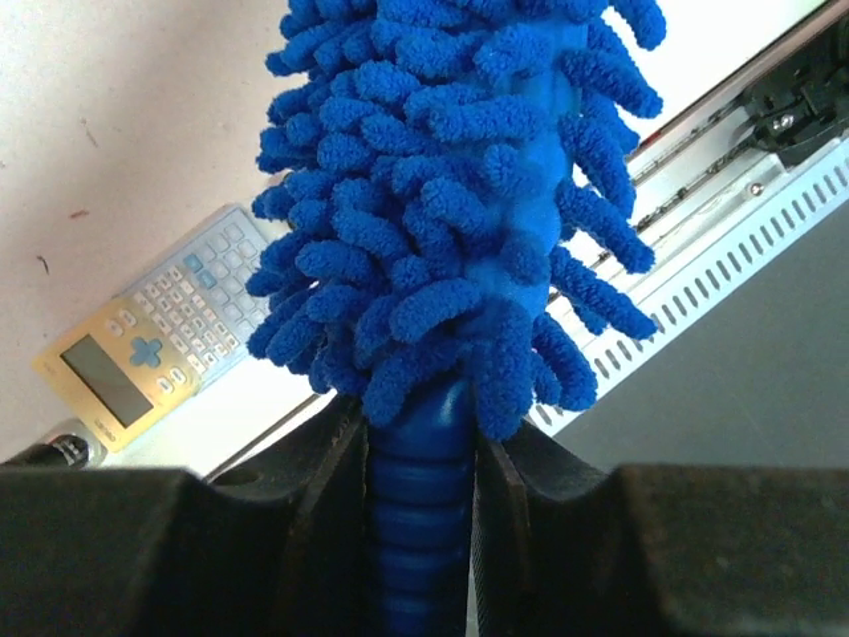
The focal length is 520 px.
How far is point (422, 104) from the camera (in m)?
0.10
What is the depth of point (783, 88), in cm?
37.8
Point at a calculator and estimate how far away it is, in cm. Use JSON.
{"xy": [175, 331], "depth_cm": 32.6}
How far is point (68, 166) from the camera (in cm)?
32.3
